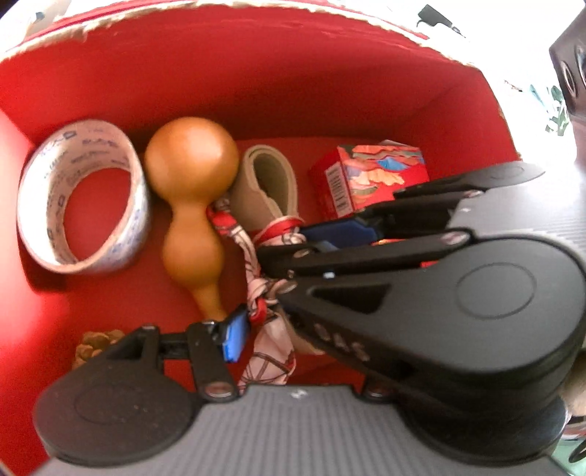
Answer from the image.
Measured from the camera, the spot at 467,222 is 8.1 cm away.
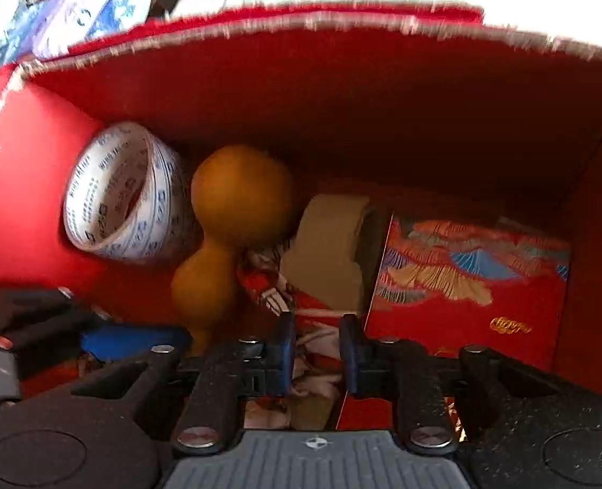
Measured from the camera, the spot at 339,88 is 15.8 cm away.
